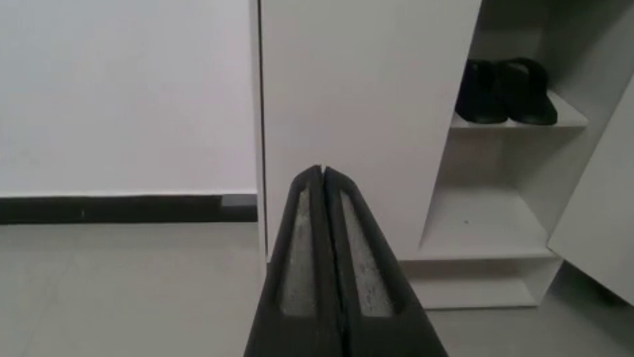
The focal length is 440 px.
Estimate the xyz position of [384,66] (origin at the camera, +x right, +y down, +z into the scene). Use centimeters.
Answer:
(7.2, -12.0, 49.2)

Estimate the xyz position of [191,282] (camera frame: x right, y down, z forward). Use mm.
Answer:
(-225, 186, 775)

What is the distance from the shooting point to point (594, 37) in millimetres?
626

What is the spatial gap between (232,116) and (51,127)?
320 mm

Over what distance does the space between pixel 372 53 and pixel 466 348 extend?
1.648 feet

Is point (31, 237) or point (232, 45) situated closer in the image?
point (232, 45)

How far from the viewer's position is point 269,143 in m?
0.52

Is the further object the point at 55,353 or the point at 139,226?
the point at 139,226

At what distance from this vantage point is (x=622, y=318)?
0.78 metres

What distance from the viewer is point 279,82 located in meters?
0.48

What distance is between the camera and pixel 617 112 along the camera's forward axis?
1.851 ft

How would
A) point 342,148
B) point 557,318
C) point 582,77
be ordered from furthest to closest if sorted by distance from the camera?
1. point 557,318
2. point 582,77
3. point 342,148

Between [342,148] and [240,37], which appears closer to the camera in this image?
[342,148]

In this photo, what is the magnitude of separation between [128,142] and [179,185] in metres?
0.12

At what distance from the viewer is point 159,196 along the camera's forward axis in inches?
33.42

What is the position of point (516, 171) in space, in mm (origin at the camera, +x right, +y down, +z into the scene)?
(354, -11, 815)

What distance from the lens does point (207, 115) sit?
2.538ft

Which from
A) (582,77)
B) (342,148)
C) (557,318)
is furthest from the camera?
(557,318)

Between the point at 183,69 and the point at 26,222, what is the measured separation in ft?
1.55

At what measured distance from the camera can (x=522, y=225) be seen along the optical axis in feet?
2.46

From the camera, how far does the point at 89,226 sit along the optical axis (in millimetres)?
856

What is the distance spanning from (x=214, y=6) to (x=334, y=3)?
0.30m

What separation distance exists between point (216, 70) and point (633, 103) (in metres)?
0.57
